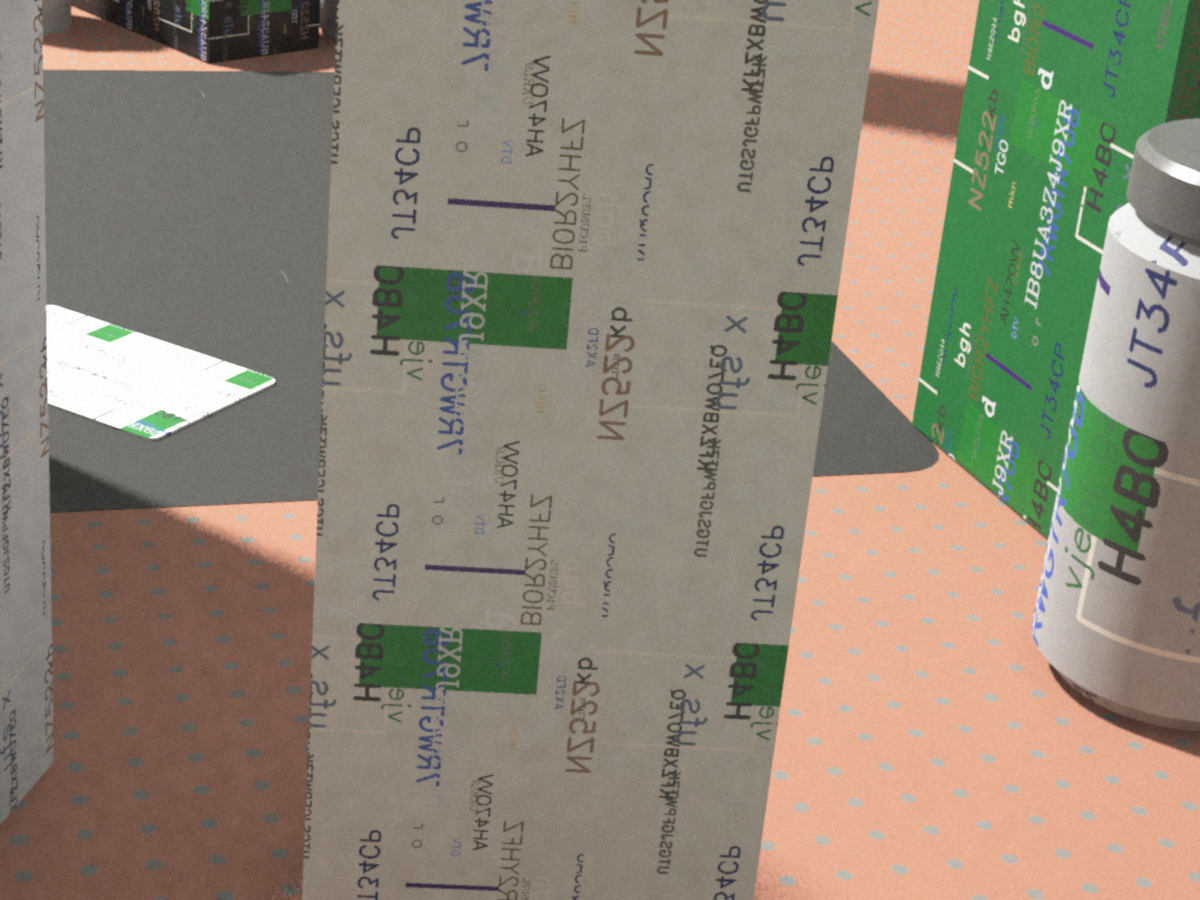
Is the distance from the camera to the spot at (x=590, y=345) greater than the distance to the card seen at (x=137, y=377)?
Nope
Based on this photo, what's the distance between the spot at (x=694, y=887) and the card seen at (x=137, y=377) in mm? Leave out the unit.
322
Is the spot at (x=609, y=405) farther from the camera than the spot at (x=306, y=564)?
Nope
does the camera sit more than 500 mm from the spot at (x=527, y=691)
Nope
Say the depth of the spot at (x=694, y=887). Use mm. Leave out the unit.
352
